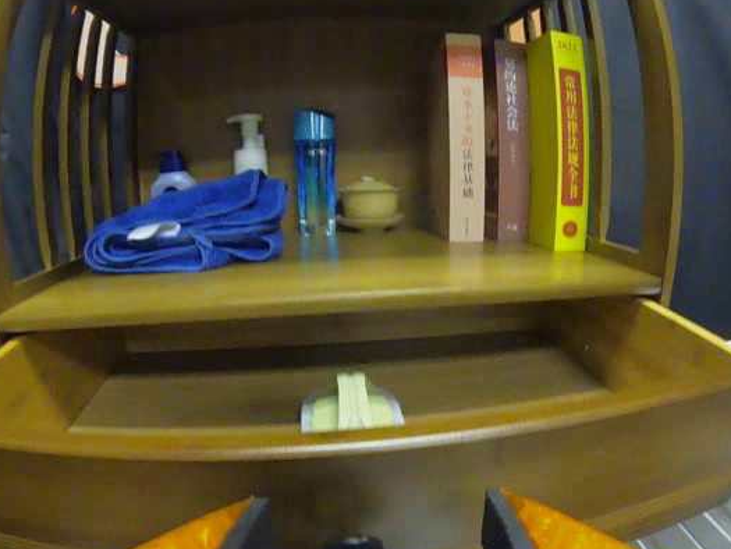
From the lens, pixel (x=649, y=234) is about 33.8 cm away.
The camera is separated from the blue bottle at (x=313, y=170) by 57.2 cm.
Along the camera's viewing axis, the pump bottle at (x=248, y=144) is 57.3 cm out.
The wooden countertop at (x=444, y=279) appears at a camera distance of 33.1 cm.
